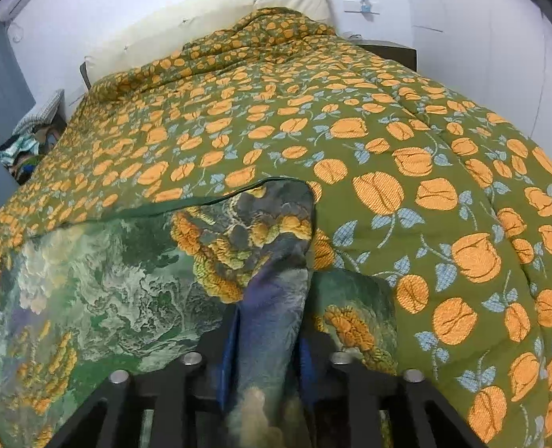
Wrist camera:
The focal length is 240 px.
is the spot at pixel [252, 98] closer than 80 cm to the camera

yes

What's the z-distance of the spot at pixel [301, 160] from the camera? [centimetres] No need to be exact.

27 cm or so.

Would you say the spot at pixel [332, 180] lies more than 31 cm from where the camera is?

no

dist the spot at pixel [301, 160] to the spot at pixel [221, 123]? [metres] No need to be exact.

Somewhere around 0.21 m.

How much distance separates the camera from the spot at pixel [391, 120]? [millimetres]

Looks like 293 mm.

